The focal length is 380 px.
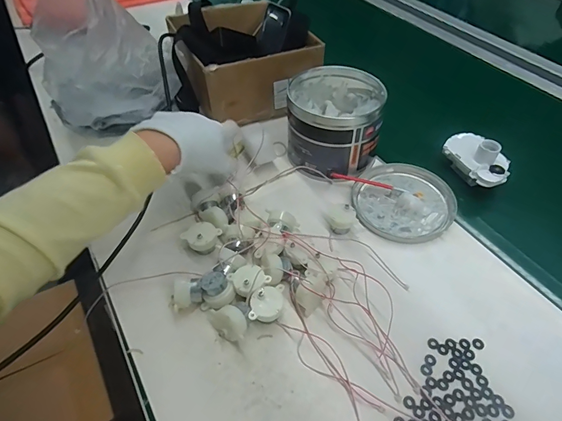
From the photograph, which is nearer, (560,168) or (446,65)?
(560,168)

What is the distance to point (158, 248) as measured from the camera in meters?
0.45

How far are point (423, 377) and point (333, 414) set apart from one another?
8.9cm

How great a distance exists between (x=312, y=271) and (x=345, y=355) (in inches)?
3.48

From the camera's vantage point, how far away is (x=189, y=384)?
1.115 ft

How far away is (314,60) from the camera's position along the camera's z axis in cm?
56.3

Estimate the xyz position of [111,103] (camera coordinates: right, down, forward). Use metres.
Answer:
(-0.235, -0.150, 0.550)

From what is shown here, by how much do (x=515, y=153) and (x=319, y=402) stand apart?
0.81 metres

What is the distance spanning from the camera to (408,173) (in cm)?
51.6

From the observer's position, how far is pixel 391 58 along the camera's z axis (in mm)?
973

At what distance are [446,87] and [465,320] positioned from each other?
0.71m

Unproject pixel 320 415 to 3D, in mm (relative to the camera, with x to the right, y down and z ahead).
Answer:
(34, 175, 319)

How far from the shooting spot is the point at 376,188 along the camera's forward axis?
1.637ft

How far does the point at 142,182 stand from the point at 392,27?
2.738 ft

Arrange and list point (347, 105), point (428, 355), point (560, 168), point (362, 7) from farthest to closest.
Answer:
point (362, 7) → point (560, 168) → point (347, 105) → point (428, 355)

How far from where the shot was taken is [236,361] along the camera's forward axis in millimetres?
355

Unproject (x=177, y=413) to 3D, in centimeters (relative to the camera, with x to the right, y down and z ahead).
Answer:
(-8.6, 17.0, 32.6)

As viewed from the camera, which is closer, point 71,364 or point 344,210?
point 344,210

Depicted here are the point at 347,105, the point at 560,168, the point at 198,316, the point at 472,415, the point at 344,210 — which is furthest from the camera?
the point at 560,168

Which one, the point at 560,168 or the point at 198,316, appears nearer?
the point at 198,316

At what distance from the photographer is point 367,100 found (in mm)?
532

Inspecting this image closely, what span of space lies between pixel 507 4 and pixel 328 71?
58.65 inches

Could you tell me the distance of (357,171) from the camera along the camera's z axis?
1.679 feet
